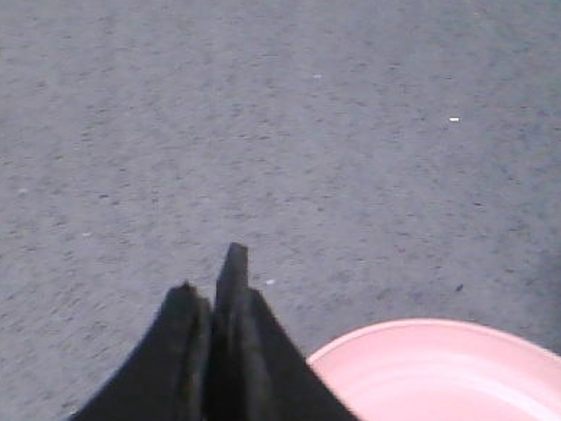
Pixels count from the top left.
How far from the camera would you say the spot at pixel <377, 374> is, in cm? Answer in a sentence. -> In this image, the depth of the spot at pixel <377, 374> is roughly 35.8 centimeters.
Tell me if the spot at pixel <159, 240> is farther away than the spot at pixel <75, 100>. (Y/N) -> N
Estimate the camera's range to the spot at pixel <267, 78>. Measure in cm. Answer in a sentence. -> From the lens, the spot at pixel <267, 78> is about 51.4 centimeters away.
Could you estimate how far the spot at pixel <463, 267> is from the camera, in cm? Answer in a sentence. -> In camera coordinates, the spot at pixel <463, 267> has a depth of 42.2 centimeters.
